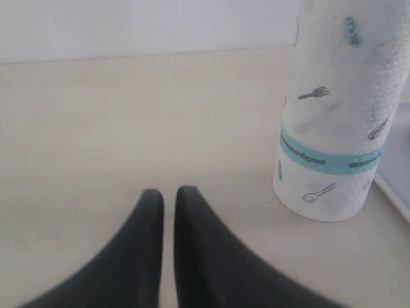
The lateral shift required before the jaws line up with the roll at column 342, row 89 is 120mm to the right.
The distance between the lens and the roll at column 342, row 89 is 282mm.
